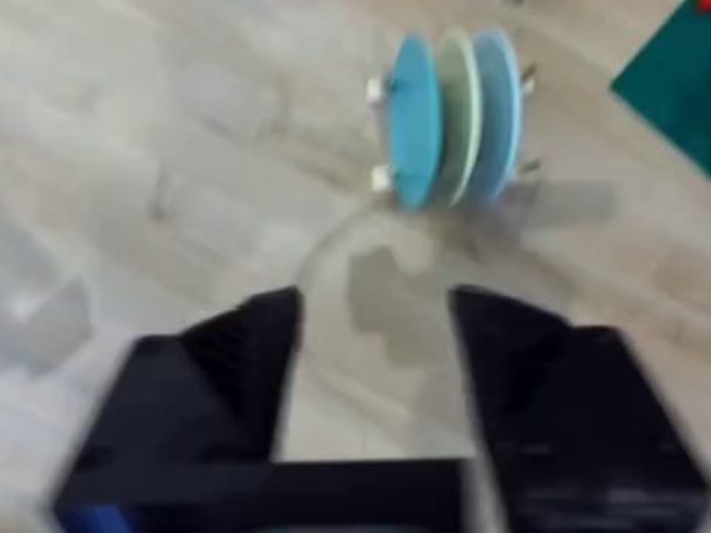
Operator: How far does the camera sit from the pale cream plate seen at <455, 110> in cm? Round it.
Robot: 34
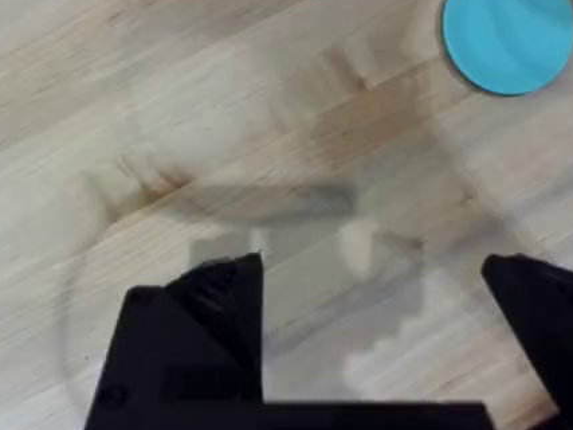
Operator: How far does the camera sit from the turquoise plate seen at <509, 36> in cm? Round it.
Robot: 43
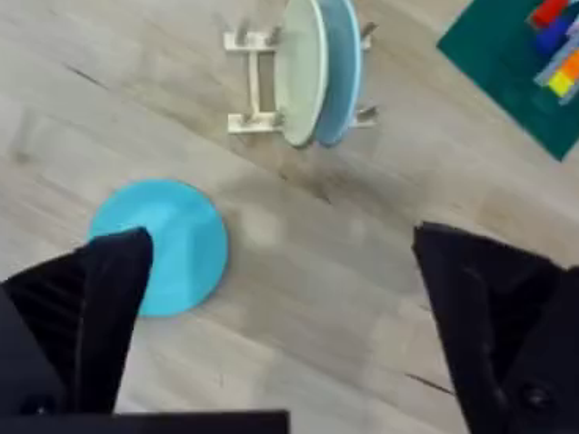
Operator: How far does the camera sit from the turquoise plate seen at <164, 242> in cm? Round it.
Robot: 48
